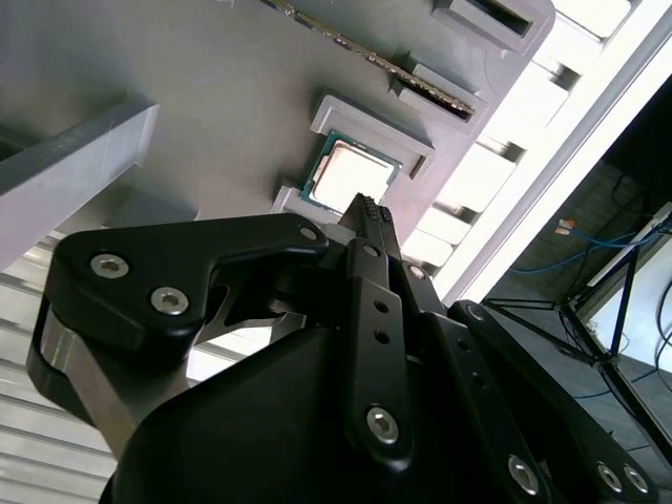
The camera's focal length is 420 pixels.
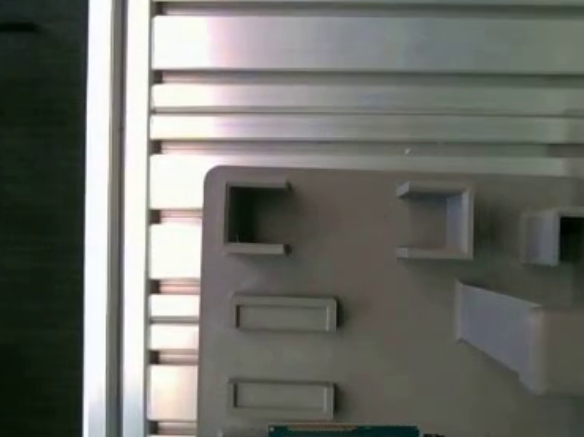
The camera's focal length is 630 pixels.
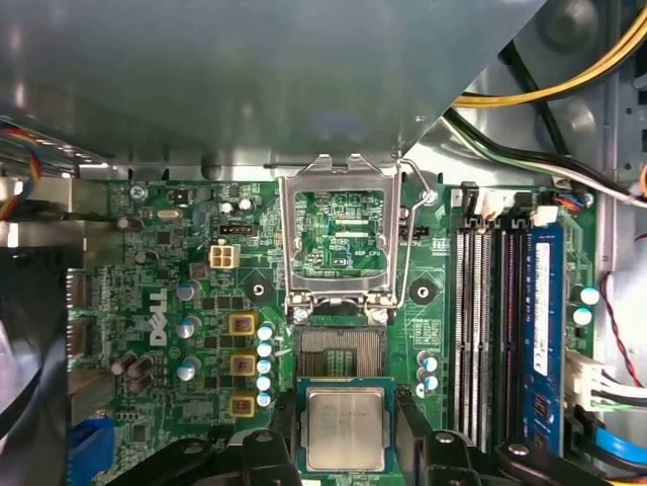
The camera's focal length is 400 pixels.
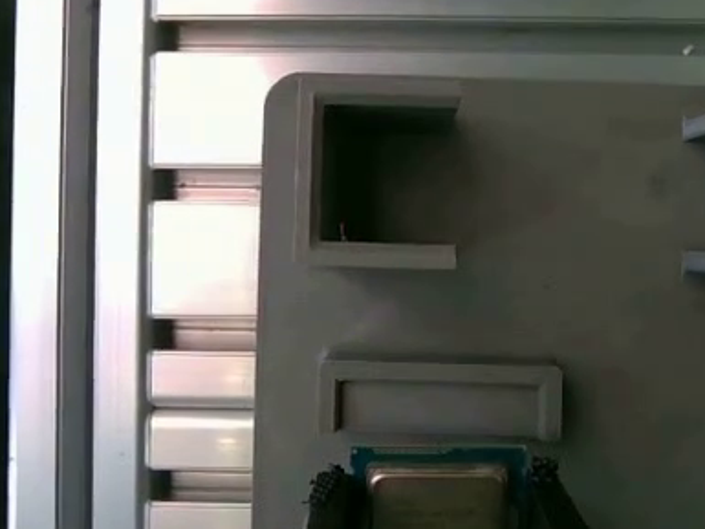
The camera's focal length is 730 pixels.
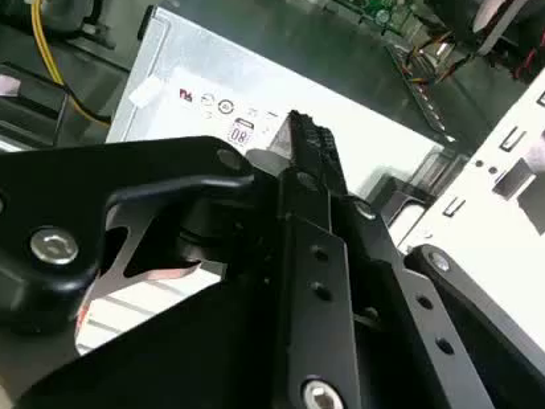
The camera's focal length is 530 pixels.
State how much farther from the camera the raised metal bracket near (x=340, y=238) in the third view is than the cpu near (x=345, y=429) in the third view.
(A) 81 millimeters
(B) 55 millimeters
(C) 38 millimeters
C
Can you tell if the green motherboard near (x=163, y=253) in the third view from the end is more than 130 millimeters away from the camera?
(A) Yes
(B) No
A
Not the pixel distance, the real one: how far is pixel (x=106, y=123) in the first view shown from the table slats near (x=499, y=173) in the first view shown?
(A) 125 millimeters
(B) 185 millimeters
B
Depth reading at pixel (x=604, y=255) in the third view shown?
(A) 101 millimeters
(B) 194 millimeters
B
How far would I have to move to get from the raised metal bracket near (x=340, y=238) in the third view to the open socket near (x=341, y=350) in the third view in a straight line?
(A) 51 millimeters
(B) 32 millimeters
A
